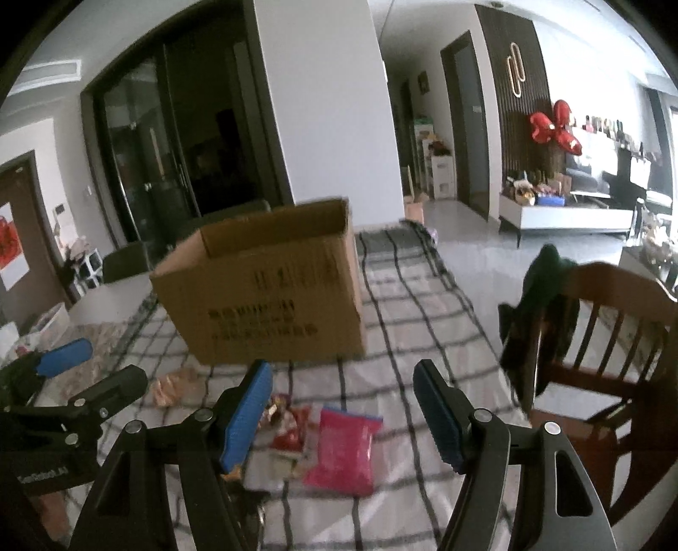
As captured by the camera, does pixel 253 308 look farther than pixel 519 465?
Yes

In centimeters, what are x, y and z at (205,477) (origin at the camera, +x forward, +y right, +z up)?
(4.9, -3.6, -4.9)

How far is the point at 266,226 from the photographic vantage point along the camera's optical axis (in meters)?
0.350

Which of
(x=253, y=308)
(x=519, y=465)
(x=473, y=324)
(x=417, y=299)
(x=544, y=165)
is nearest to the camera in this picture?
(x=519, y=465)

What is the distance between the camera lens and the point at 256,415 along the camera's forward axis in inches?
3.57

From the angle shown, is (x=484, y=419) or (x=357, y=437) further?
(x=357, y=437)

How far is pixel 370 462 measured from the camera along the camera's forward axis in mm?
180

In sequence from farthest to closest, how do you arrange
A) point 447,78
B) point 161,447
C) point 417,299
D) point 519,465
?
1. point 447,78
2. point 417,299
3. point 519,465
4. point 161,447

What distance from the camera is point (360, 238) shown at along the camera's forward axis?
587 mm

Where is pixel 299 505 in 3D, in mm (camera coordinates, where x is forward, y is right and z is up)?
(160, -36, -176)

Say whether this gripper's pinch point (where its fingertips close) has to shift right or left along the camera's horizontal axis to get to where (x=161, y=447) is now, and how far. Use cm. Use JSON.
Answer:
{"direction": "left", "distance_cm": 5.9}

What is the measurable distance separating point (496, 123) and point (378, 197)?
1543 millimetres

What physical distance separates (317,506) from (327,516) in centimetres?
1.3

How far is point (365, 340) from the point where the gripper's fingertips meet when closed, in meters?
0.193

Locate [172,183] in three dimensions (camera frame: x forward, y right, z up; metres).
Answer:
(1.365, -1.144, 0.726)

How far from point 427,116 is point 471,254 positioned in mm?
2782

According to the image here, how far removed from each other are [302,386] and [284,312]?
87mm

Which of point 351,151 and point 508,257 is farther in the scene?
point 508,257

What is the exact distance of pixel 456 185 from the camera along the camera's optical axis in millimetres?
3065

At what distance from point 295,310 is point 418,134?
12.892 ft

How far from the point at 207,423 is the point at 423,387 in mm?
83

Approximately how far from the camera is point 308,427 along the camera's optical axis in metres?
0.221

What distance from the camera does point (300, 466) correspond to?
0.188 meters

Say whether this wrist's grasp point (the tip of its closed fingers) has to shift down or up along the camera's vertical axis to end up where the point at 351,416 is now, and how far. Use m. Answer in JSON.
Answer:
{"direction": "down", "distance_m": 0.076}

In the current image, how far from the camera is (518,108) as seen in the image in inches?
57.63

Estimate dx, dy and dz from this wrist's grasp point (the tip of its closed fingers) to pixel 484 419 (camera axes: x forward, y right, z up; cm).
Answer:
(-6.1, 4.4, -0.5)

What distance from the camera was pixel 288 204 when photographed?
1365mm
